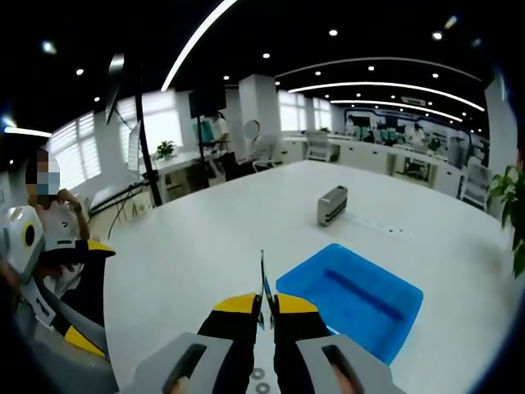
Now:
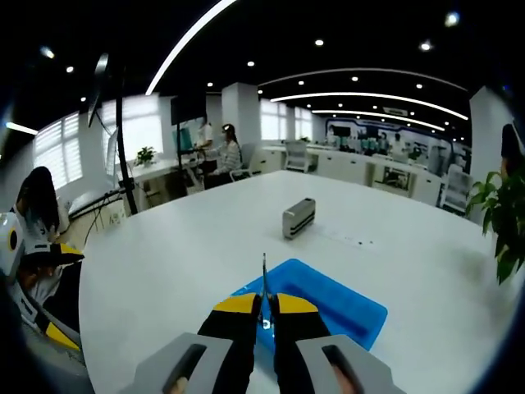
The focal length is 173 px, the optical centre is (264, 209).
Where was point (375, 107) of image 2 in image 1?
[393, 96]
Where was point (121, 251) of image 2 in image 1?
[148, 242]
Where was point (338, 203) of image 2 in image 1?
[366, 192]
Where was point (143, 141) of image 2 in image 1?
[163, 135]
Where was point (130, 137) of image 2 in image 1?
[150, 132]
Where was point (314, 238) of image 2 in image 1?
[347, 225]
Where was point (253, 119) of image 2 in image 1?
[271, 110]
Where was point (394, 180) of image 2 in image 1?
[414, 172]
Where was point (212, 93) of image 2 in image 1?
[229, 86]
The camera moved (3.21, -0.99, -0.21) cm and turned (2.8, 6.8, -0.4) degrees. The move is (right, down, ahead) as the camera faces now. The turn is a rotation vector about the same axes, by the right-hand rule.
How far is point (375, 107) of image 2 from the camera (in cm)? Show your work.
Match in image 1: (393, 96)
Lens distortion: too large to triangulate
Estimated depth ≈ 395.7 cm
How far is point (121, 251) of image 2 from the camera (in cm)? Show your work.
Match in image 1: (148, 242)
Lens distortion: too large to triangulate
Estimated depth ≈ 32.9 cm
